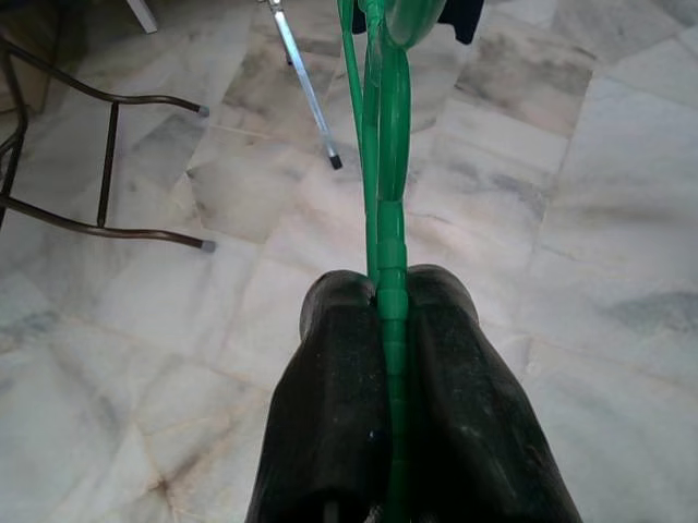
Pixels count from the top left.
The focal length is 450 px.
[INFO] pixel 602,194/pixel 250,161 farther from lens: pixel 250,161
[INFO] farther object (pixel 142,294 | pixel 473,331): pixel 142,294
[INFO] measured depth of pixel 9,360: 90.0 centimetres
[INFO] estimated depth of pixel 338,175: 100.6 centimetres
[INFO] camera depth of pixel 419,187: 96.1 centimetres
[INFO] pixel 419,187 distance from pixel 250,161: 41.7 centimetres
